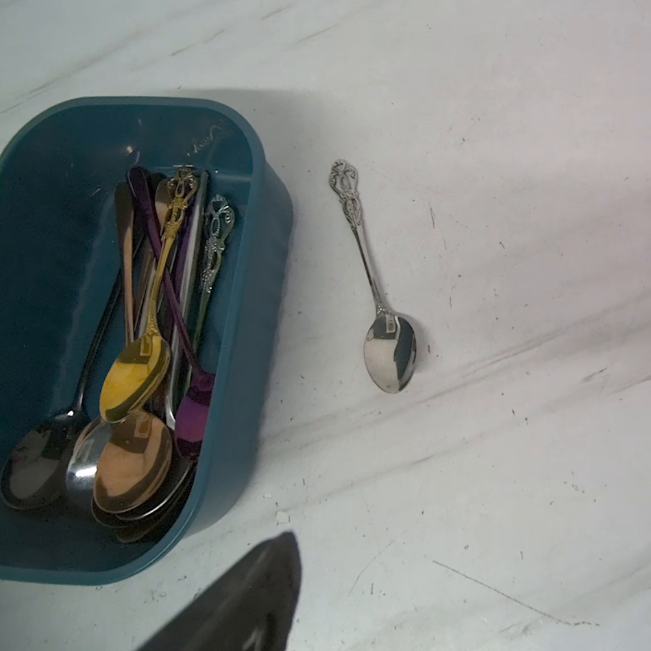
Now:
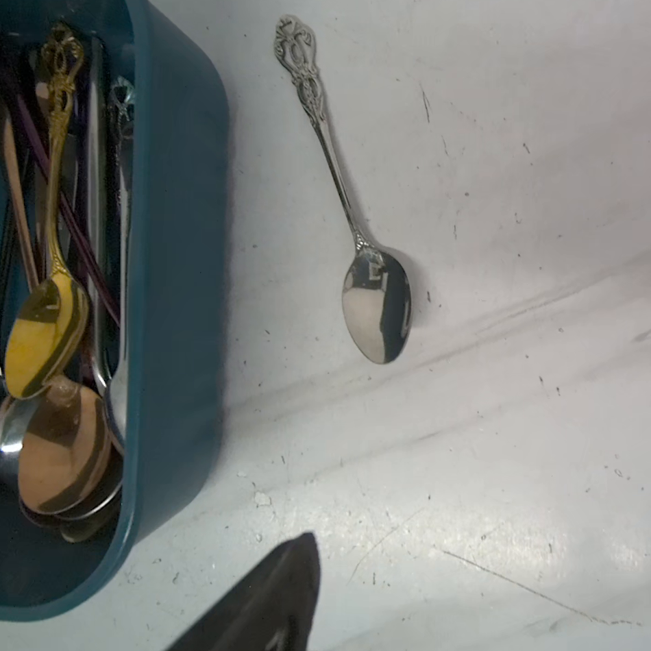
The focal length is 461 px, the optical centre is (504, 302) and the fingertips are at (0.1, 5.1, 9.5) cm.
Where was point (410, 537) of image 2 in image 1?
[404, 549]
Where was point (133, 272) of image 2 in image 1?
[223, 325]
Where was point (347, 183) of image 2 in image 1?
[373, 268]
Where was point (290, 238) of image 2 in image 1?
[327, 307]
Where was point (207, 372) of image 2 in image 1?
[254, 406]
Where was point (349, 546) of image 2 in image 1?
[352, 559]
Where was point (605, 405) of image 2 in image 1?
[563, 431]
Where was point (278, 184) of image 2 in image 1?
[322, 269]
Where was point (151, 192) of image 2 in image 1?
[244, 271]
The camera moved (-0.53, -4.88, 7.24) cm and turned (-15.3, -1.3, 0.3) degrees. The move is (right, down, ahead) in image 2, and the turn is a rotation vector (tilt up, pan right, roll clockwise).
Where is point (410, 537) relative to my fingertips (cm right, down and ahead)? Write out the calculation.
Same point in image 1: (404, 549)
Lens distortion: small
With the camera's turn undone = (404, 549) rotated by (15.3, 1.3, -0.3) degrees = (425, 407)
Disparity in y = 407 − 537 = -130 px
Pixels from centre = 407 − 302 = 105 px
Depth = (focal length × move down − pixels from centre × move ahead) ÷ disparity = (461 × (-4.88) − 105 × 7.24) ÷ (-130) = (-2249.68 − 760.2) ÷ (-130) = -3009.88 ÷ (-130) = 23.2 cm
Right of the camera ≈ -4.8 cm
Down from the camera ≈ 11.0 cm
Offset = (right, down, depth) − fingertips = (-4.8, 11.0, 23.2) − (0.1, 5.1, 9.5) = (-4.9, 5.9, 13.7) cm
Would closing now pinch that exact spot? no
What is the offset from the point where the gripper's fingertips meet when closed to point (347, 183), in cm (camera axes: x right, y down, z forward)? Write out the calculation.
Same point in image 1: (373, 268)
Lens distortion: small, but non-square pixels can throw off triangulation
Estimated depth ≈ 22.5 cm
Right of the camera ≈ -7.7 cm
Down from the camera ≈ -5.4 cm
Offset = (right, down, depth) − fingertips = (-7.7, -5.4, 22.5) − (0.1, 5.1, 9.5) = (-7.8, -10.5, 13.0) cm
Would closing now pinch that exact spot? no
